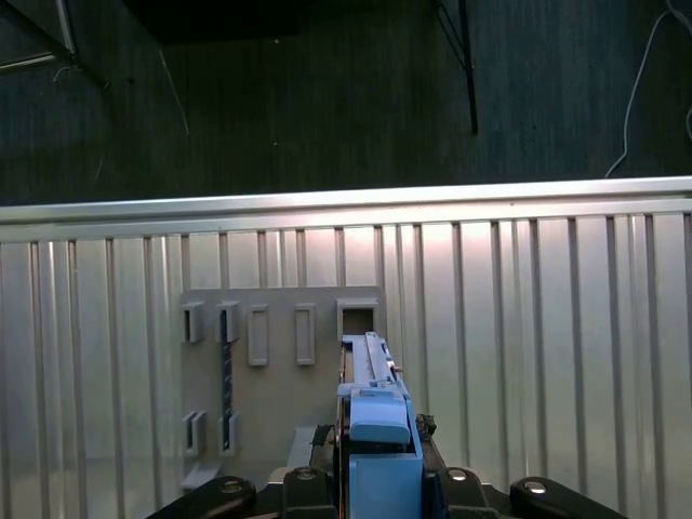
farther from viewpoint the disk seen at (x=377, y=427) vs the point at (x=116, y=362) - the point at (x=116, y=362)
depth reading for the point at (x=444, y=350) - 43.6 centimetres
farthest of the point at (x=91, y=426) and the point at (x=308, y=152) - the point at (x=308, y=152)
